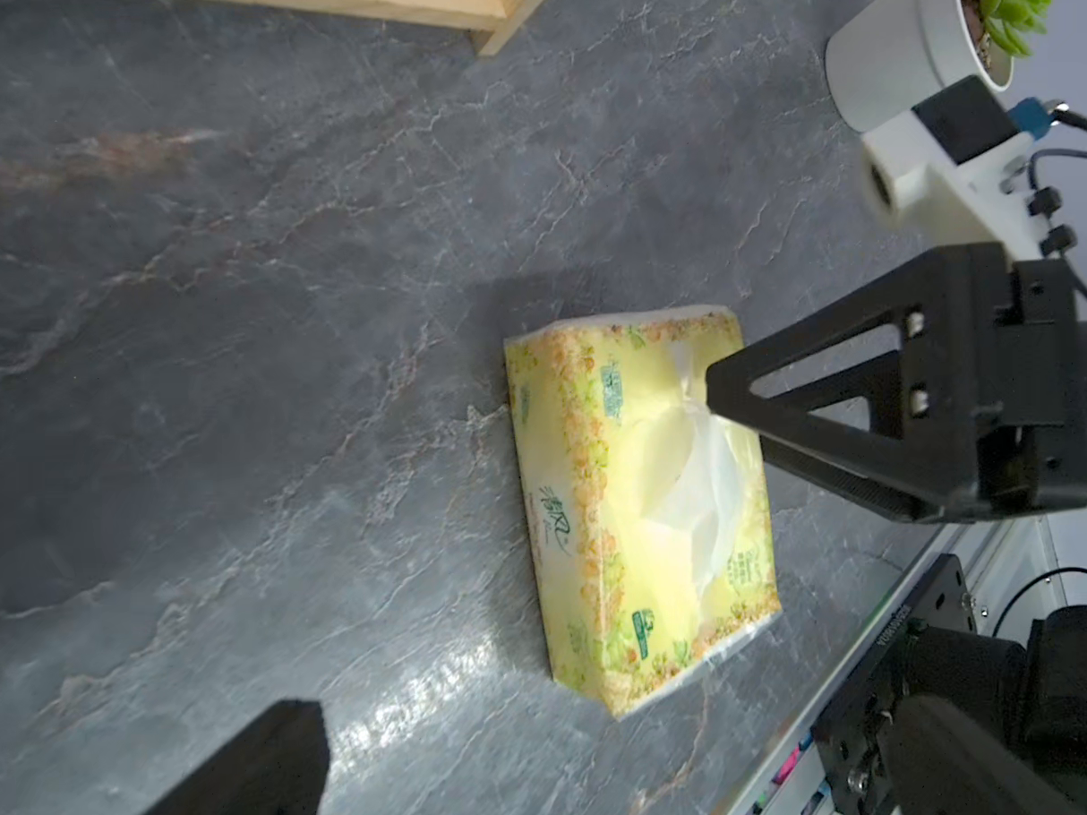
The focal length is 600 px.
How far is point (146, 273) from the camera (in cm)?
16.5
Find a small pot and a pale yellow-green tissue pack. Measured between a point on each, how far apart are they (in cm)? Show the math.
Small pot: pixel (902, 52), depth ≈ 36.6 cm
Pale yellow-green tissue pack: pixel (646, 489), depth ≈ 20.9 cm
Gap across the image ≈ 28.1 cm
Depth gap = 36.6 − 20.9 = 15.7 cm
Straight-line distance = √(gap across the image² + depth gap²) = √(28.1² + 15.7²) = 32.2 cm
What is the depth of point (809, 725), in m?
0.328
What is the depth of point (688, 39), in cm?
32.1
